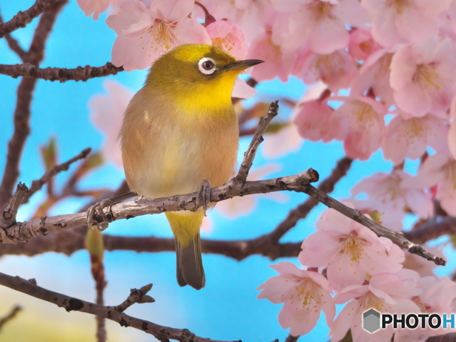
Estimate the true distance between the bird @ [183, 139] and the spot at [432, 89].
They're about 0.141 metres apart.
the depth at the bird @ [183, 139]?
Somewhere near 0.444 metres.
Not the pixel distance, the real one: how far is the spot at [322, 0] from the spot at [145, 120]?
roughly 0.104 metres
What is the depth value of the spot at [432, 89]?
Roughly 0.509 metres from the viewpoint.
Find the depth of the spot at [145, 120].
Roughly 0.457 metres from the viewpoint.
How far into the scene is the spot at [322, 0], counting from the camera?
Approximately 0.489 metres.
